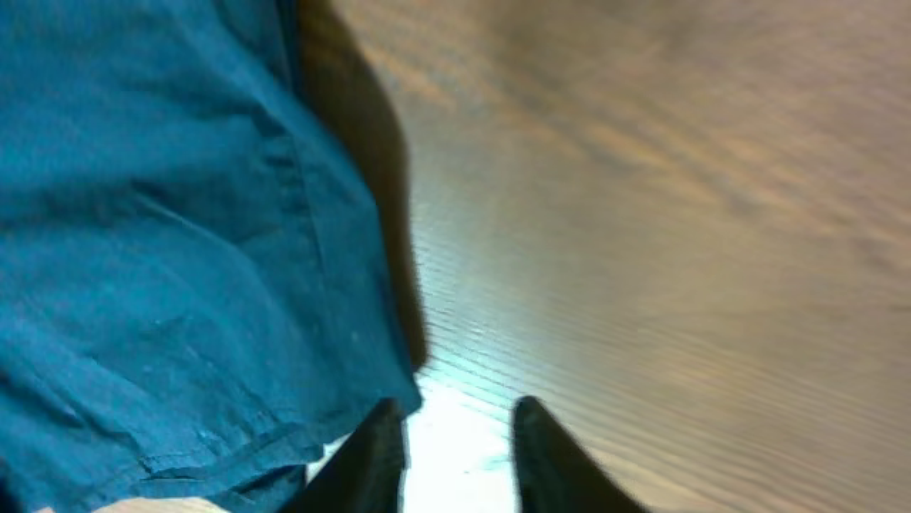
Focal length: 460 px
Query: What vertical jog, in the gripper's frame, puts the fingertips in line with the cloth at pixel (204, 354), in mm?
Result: Down: 94 mm.
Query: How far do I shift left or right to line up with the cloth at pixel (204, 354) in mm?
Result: Left: 146 mm.
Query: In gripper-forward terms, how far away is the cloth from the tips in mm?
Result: 142 mm.
